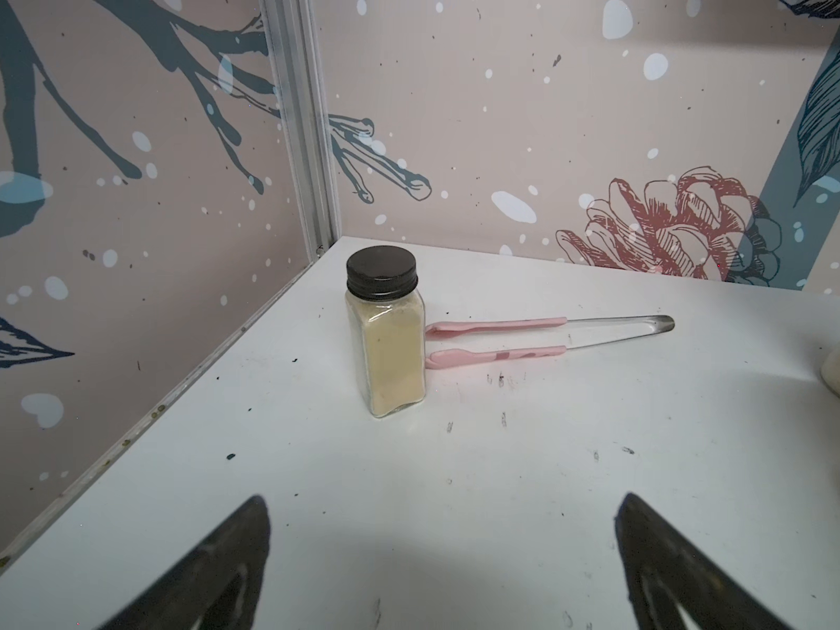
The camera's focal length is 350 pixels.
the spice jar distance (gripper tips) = 0.129m
